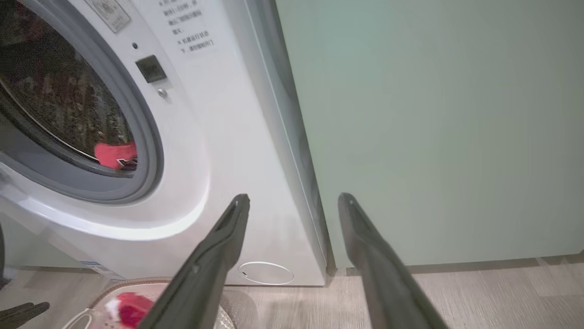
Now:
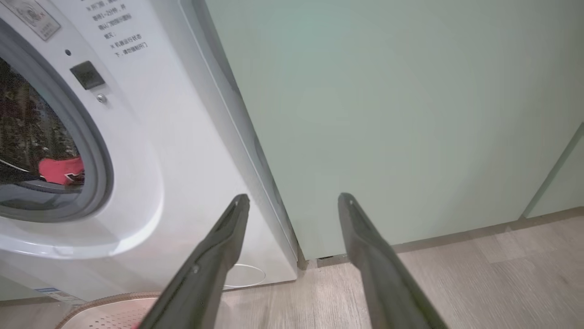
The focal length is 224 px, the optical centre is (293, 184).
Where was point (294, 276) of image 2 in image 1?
[322, 281]
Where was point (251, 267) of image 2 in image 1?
[279, 266]
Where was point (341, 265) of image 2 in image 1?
hidden
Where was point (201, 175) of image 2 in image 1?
[247, 174]
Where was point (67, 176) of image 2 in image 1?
[119, 161]
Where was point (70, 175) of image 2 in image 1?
[121, 160]
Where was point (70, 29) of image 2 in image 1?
[140, 22]
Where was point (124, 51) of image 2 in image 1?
[190, 48]
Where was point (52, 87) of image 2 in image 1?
[117, 78]
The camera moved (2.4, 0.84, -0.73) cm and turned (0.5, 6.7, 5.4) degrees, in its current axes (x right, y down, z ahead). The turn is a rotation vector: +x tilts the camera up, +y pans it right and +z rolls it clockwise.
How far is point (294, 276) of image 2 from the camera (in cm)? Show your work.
Match in image 1: (322, 281)
Lens distortion: small
Without the rotation = (322, 281) rotated by (-0.5, -6.7, -5.4) degrees = (305, 280)
Disparity in x = 305 - 294 = 11 px
Pixels from centre = 305 - 293 = 12 px
Depth = (focal length * move right - pixels from centre * move ahead) / disparity = (224 * 2.4 - 12 * (-0.73)) / 11 = (537.6 - (-8.76)) / 11 = 546.36 / 11 = 49.7 cm
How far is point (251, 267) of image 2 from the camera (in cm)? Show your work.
Match in image 1: (279, 266)
Lens distortion: small
Without the rotation = (279, 266) rotated by (-0.5, -6.7, -5.4) degrees = (260, 271)
Disparity in x = 260 - 251 = 9 px, too small to triangulate
Estimated depth ≈ 44.6 cm
